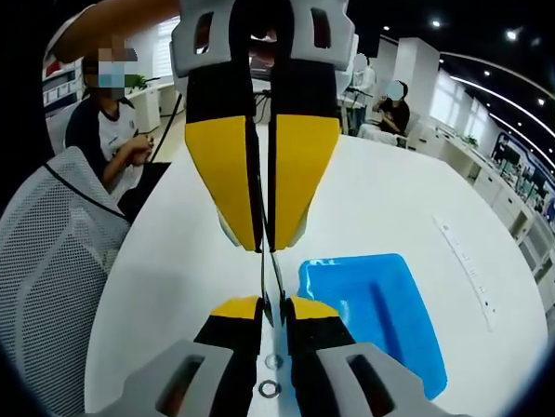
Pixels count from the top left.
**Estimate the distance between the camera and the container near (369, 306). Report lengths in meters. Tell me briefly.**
Looks like 0.185 m.

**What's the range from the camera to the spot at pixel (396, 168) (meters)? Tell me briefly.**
I'd say 0.500 m.

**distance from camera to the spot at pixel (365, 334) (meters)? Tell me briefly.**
I'd say 0.159 m.

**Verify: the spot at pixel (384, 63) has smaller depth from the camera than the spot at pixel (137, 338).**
no

